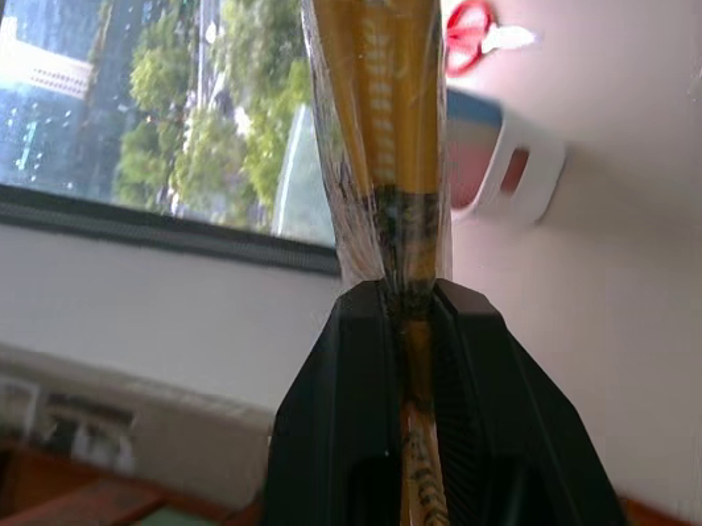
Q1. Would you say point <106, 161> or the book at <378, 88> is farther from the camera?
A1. point <106, 161>

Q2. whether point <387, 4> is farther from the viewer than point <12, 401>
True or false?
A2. false

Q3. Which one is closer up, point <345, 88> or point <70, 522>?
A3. point <345, 88>

